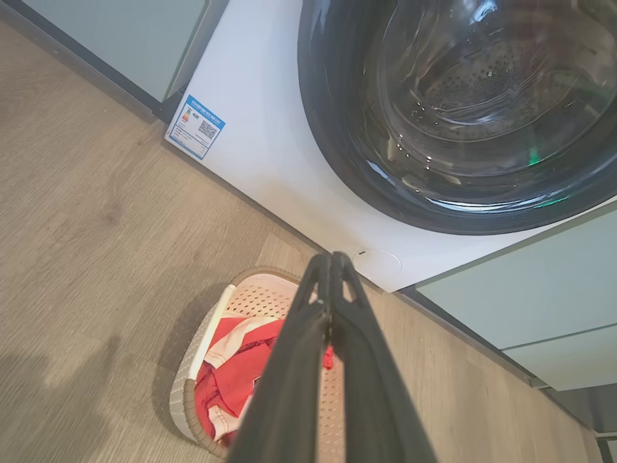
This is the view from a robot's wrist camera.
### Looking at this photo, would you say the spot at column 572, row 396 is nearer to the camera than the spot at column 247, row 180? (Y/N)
N

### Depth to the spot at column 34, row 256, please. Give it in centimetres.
about 43.3 cm

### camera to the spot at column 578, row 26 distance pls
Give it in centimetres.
about 30.3 cm

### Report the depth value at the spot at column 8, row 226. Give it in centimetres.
about 43.1 cm

